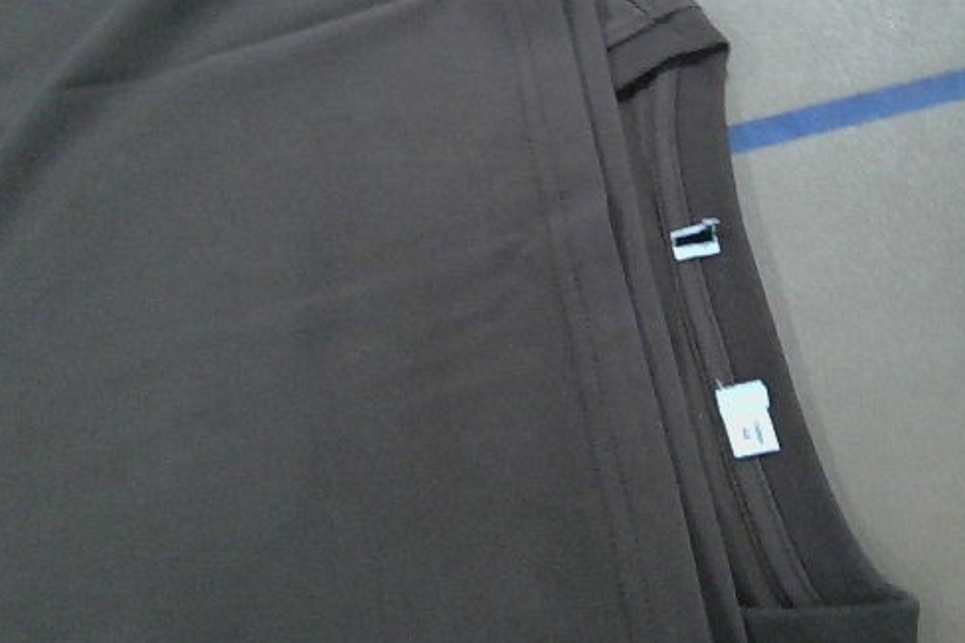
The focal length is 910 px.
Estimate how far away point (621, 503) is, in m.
0.243
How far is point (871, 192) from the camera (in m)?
0.260
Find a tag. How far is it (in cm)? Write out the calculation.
Position in the image: (744, 402)
Opposite edges: (739, 385), (755, 454)
Apparent span = √((755 − 739)² + (454 − 385)²) = 71 px
Real span ≈ 1.9 cm
Depth = focal length × real span ÷ apparent span = 910 × 1.9 ÷ 71 = 24.4 cm
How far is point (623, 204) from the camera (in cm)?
27.3
